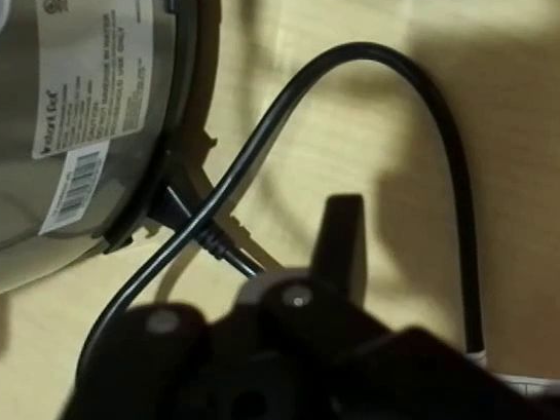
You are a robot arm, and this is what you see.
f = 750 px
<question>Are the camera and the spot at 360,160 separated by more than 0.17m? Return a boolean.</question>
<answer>true</answer>
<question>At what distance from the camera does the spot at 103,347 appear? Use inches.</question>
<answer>4.3in</answer>
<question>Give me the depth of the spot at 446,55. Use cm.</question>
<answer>30.0cm</answer>
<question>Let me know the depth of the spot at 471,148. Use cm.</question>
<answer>30.5cm</answer>
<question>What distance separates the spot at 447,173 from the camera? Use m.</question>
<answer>0.313m</answer>
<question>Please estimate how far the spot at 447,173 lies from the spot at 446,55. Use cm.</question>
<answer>5.0cm</answer>
